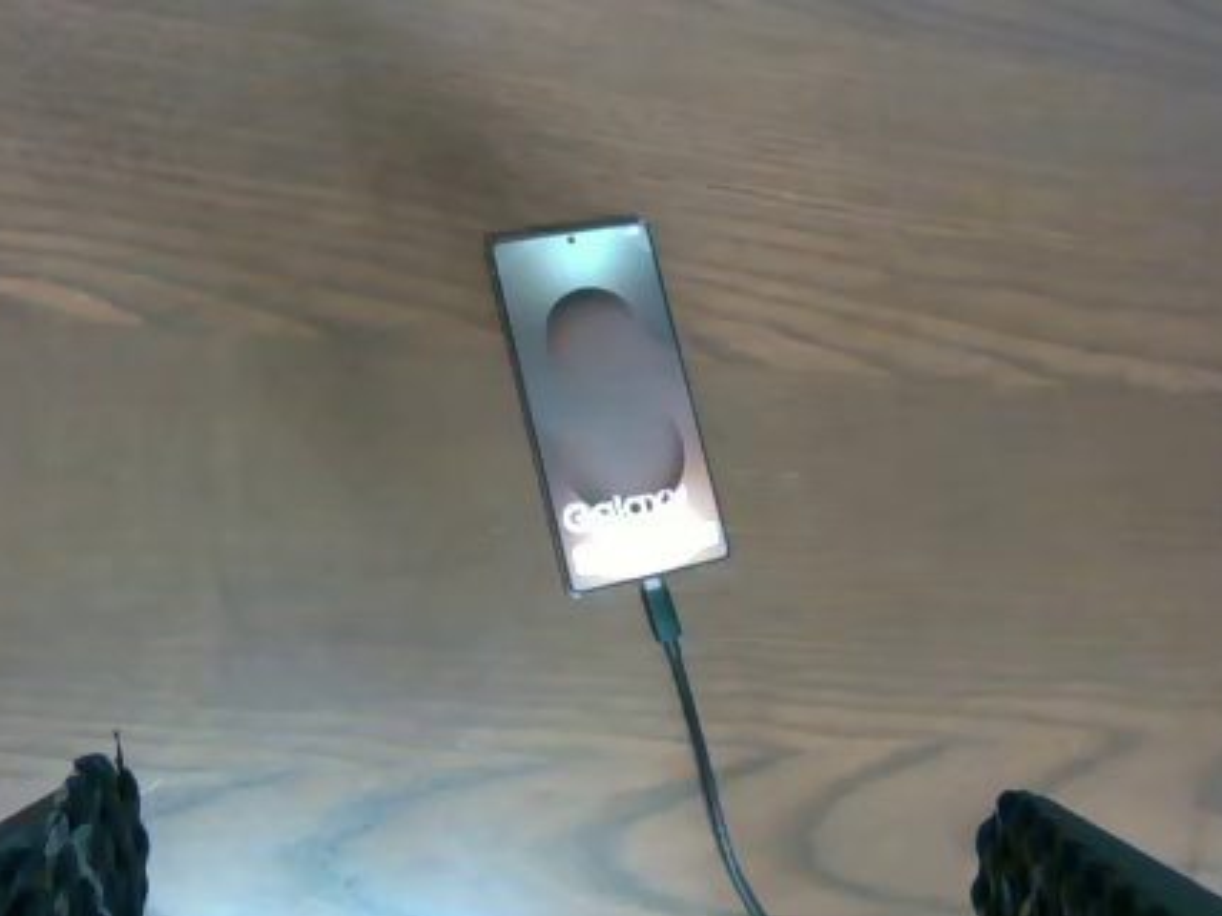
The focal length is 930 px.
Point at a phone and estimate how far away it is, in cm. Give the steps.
Location: (585, 310)
Endpoints: (566, 231), (648, 576)
Size in the image = √((648 − 566)² + (576 − 231)²) = 355 px
Actual size ≈ 16.1 cm
Depth = focal length × actual size ÷ size in the image = 930 × 16.1 ÷ 355 = 42.2 cm
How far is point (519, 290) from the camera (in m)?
0.42
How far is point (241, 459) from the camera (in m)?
0.39
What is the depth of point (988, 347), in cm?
48.1
